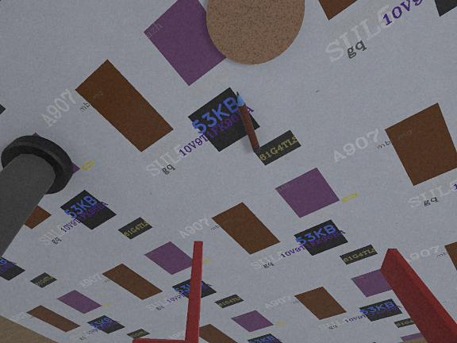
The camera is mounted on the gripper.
the spot at pixel 227,184 depth from viewpoint: 41.3 centimetres
distance, fingertips to the pen at 247,124: 25.8 centimetres
the spot at pixel 362,142 lateral side vs the fingertips: right
remaining gripper advance to the coaster at 255,11: 24.0 centimetres
the coaster at 255,11 up/down from approach axis (gripper frame): up: 8.1 centimetres
TCP lateral offset to the spot at pixel 227,184: left: 0.6 centimetres
forward gripper travel left to the spot at pixel 229,130: 26.7 centimetres
